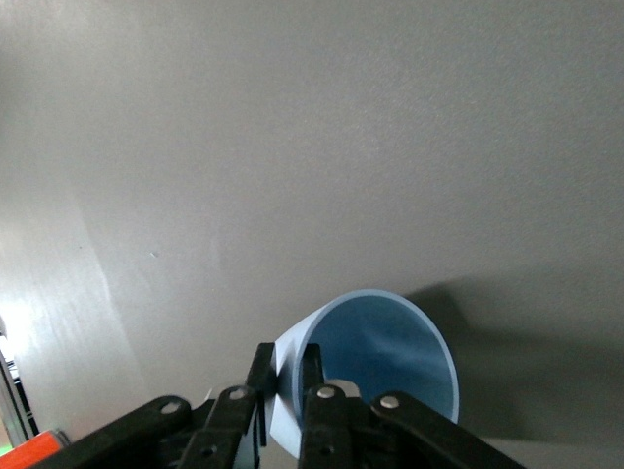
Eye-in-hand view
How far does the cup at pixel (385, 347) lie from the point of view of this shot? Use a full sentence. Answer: The image puts the cup at pixel (385, 347) at a depth of 195 mm.
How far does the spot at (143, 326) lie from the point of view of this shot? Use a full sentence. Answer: The image puts the spot at (143, 326) at a depth of 424 mm.
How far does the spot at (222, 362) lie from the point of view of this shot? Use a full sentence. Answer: The image puts the spot at (222, 362) at a depth of 336 mm.
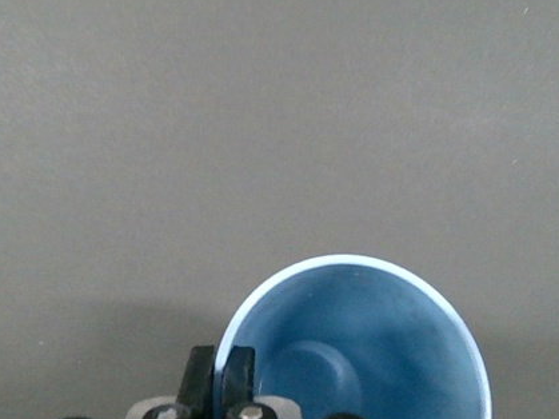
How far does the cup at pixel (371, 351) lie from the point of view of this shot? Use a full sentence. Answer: The image puts the cup at pixel (371, 351) at a depth of 202 mm.
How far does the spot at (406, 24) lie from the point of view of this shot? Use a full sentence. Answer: The image puts the spot at (406, 24) at a depth of 295 mm.
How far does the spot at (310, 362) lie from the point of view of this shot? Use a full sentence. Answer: The image puts the spot at (310, 362) at a depth of 226 mm.
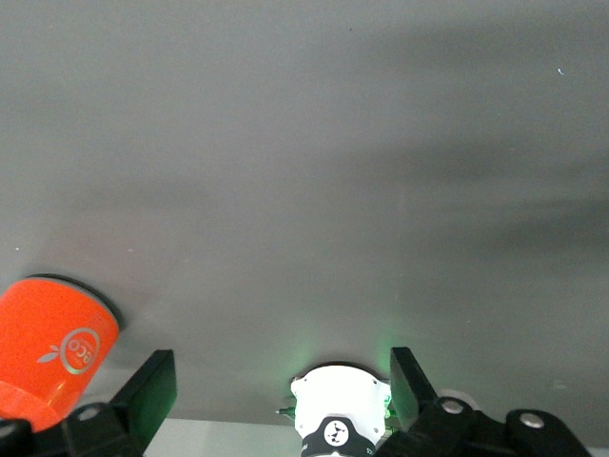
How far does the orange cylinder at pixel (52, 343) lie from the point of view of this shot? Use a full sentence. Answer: The image puts the orange cylinder at pixel (52, 343) at a depth of 515 mm.
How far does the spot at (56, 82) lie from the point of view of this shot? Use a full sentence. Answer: The image puts the spot at (56, 82) at a depth of 387 mm.
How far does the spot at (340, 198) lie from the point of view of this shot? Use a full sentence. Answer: The image puts the spot at (340, 198) at a depth of 436 mm.
